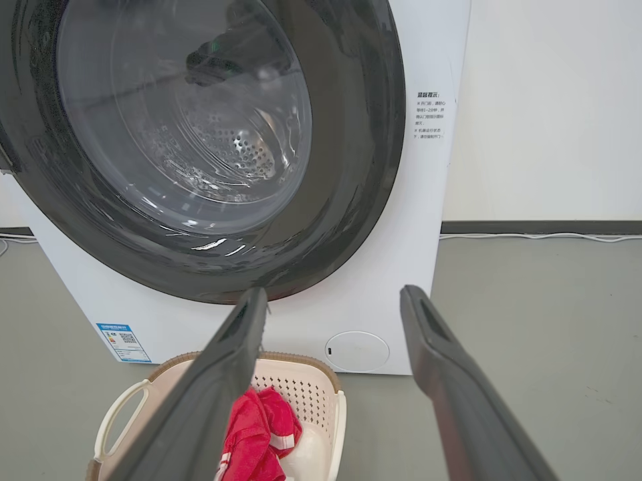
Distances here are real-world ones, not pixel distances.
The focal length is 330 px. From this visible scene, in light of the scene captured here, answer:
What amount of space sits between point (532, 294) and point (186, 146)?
0.754m

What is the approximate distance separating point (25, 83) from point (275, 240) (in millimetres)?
332

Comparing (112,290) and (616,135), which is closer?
(112,290)

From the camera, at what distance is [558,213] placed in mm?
856

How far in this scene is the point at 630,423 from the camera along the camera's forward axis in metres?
0.482

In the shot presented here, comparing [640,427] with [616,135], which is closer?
[640,427]

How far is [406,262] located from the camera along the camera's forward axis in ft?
1.452

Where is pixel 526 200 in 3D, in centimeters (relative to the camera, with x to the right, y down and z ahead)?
(53.8, -10.5, 84.7)

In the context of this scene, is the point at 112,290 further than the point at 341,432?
Yes

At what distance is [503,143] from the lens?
77.1 centimetres

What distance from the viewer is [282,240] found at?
41.9 centimetres

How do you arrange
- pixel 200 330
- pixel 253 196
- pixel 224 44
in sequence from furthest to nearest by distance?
pixel 200 330
pixel 253 196
pixel 224 44

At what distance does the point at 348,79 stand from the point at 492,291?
636 mm

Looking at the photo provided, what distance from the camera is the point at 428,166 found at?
1.220 ft

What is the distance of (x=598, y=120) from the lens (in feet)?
2.328

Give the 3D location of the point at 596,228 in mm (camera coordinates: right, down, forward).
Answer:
(740, -31, 855)

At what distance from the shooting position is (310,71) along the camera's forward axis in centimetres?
30.9

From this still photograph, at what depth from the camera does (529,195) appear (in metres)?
0.839

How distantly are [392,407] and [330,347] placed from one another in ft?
0.471

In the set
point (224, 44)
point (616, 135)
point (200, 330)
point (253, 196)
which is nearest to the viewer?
point (224, 44)

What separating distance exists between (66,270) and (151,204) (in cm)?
21.8

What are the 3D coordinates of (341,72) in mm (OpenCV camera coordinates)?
(19, -153, 299)

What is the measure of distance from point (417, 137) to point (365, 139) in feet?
0.231
